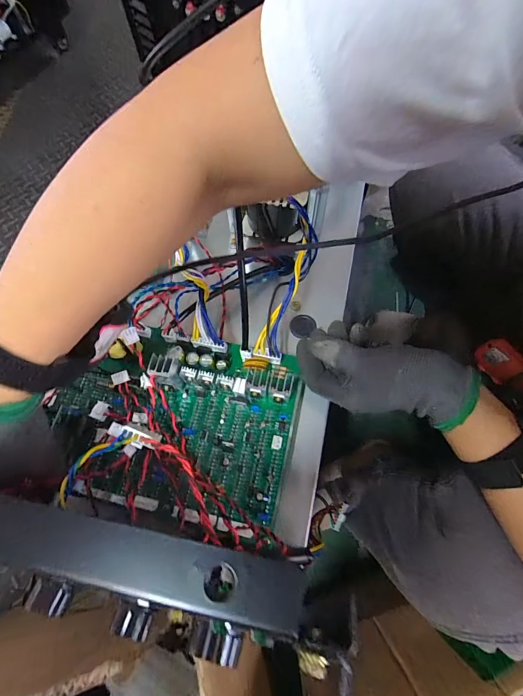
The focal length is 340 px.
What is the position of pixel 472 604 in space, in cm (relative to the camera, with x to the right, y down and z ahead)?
(16.2, 19.7, 25.8)

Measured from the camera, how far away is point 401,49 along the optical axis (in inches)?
4.68

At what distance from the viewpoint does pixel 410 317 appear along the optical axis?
0.755m

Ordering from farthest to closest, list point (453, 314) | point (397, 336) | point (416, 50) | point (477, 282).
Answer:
1. point (397, 336)
2. point (453, 314)
3. point (477, 282)
4. point (416, 50)

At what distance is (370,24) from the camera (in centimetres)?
11.9

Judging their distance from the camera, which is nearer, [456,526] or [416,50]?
[416,50]

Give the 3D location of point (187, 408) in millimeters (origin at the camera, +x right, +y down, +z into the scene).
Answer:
(-73, 60, 330)

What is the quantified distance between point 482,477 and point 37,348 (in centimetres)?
32.4

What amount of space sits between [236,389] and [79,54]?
1.609 metres

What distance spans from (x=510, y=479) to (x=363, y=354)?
0.454 ft

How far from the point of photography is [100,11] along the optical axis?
47.11 inches

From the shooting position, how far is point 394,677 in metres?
0.326

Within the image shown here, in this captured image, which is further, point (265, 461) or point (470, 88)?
point (265, 461)

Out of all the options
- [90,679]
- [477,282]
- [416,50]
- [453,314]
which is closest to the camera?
[416,50]

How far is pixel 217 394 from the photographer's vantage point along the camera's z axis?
33.3 cm

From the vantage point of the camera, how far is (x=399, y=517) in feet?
1.192

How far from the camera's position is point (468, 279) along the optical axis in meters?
0.470

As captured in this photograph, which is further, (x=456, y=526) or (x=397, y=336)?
(x=397, y=336)

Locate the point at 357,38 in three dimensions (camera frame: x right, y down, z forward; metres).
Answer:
(0.034, -0.112, 0.121)

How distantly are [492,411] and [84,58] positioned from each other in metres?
1.744

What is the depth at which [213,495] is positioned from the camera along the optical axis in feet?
0.874

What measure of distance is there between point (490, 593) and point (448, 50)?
34.0 centimetres

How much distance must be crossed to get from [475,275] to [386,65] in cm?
41.6
